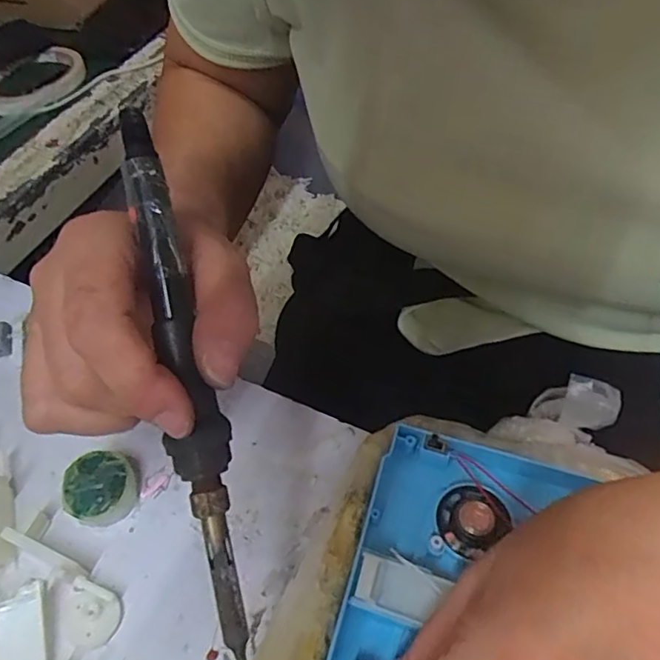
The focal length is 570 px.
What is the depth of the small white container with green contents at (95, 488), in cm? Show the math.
Endpoints: (61, 488), (139, 488)
Real size ≈ 3.8 cm
Size in pixels = 139 - 61 = 78 px
Depth = focal length × real size / size in pixels = 570 × 3.8 / 78 = 27.8 cm
